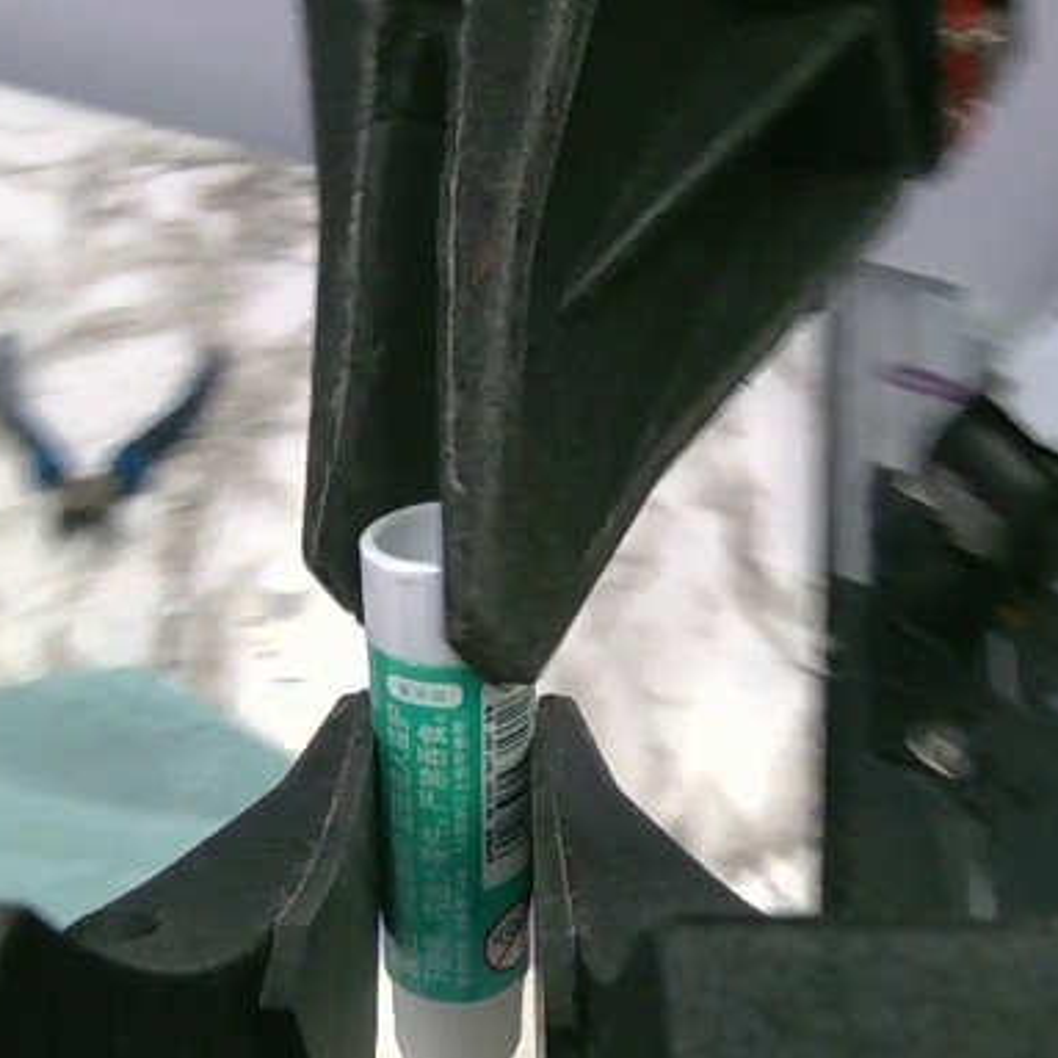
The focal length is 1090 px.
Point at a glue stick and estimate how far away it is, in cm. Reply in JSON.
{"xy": [443, 863], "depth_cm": 11.8}
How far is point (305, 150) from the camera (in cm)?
75.0
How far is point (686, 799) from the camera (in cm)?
49.4
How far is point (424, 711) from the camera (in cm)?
12.0
